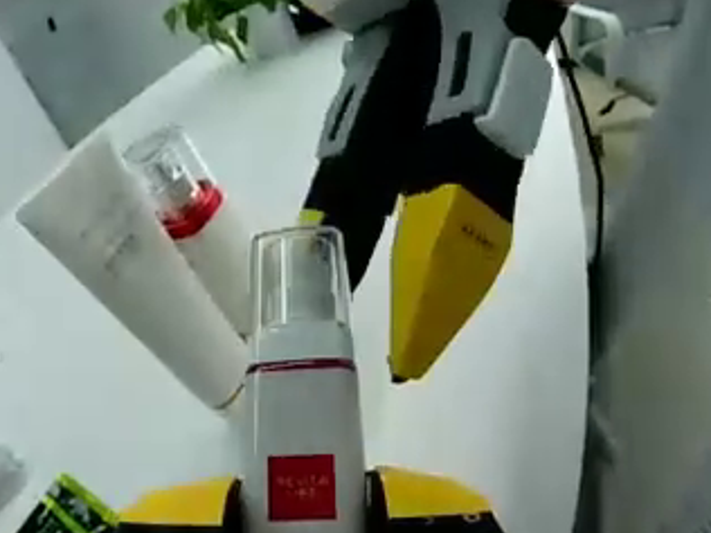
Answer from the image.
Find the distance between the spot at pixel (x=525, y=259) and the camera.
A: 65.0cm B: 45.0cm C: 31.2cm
C: 31.2cm

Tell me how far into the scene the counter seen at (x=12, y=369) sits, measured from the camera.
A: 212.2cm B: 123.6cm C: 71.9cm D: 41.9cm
D: 41.9cm

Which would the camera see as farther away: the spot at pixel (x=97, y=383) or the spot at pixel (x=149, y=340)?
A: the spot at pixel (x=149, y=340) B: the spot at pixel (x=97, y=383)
B: the spot at pixel (x=97, y=383)

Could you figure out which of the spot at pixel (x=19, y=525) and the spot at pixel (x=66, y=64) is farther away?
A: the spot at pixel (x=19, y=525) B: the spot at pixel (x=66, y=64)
B: the spot at pixel (x=66, y=64)

